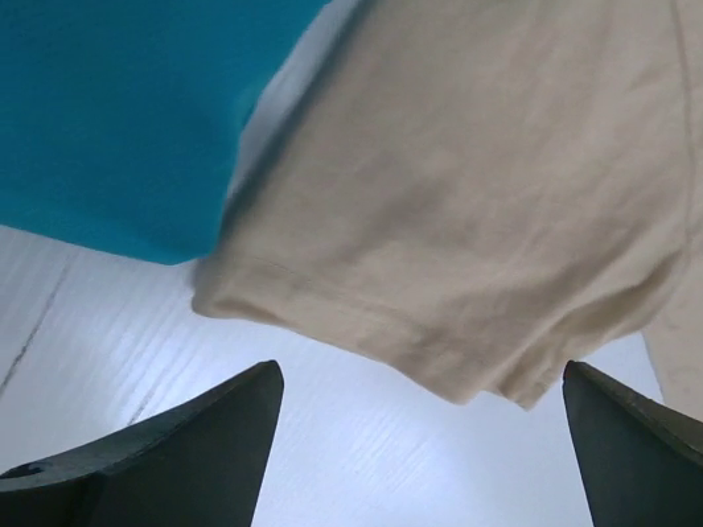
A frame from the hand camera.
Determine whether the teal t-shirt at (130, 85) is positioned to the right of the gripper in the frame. nope
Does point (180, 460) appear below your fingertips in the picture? yep
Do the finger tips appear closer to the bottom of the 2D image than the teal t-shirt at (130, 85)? yep
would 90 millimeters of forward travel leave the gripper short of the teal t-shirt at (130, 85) nope
